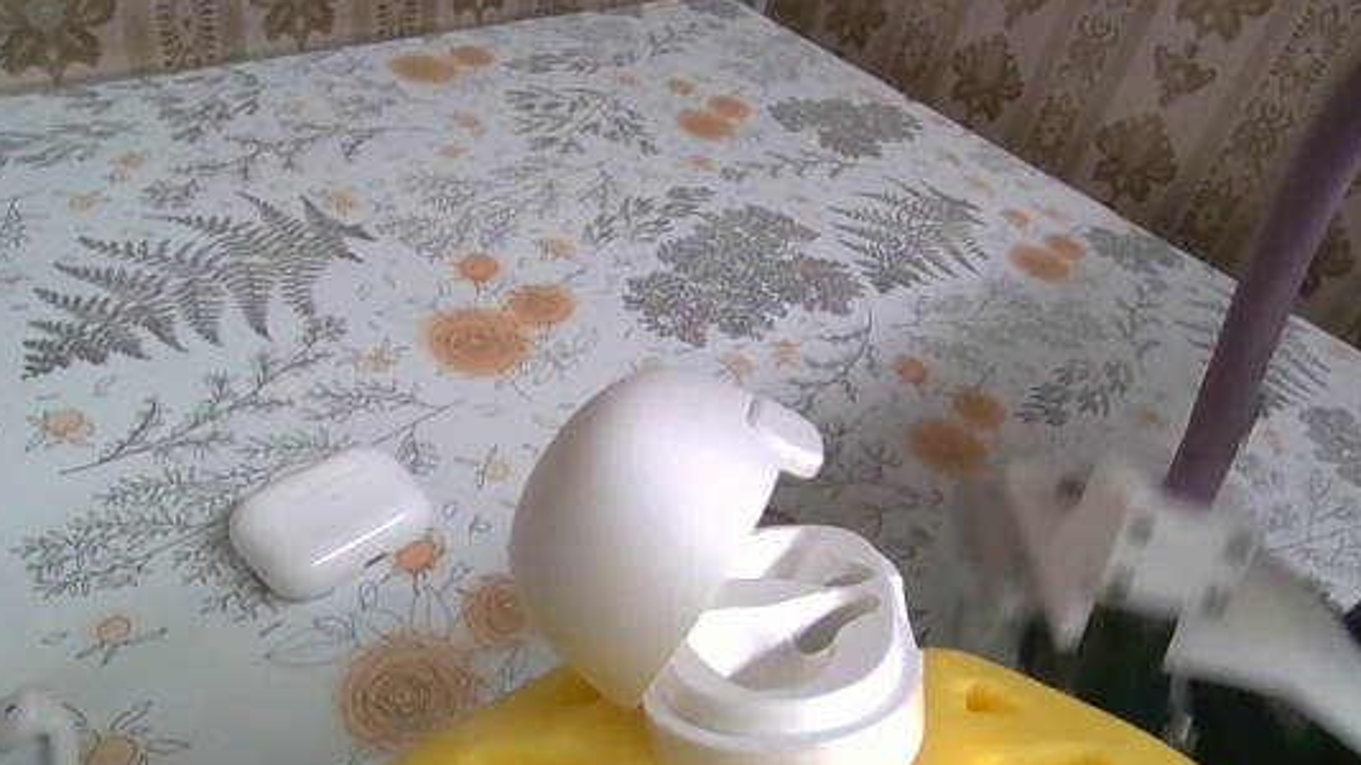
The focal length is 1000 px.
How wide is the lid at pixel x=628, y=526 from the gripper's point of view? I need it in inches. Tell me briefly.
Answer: For the lid at pixel x=628, y=526, the width is 0.6 in.
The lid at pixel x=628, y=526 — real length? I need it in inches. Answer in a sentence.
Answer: Taking its longest dimension, the lid at pixel x=628, y=526 measures about 0.9 in.
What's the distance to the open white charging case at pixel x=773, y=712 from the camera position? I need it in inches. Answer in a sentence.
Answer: The distance from the camera to the open white charging case at pixel x=773, y=712 is 2.6 in.
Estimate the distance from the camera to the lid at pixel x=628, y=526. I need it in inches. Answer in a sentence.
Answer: The lid at pixel x=628, y=526 appears at a camera distance of 2.6 in.
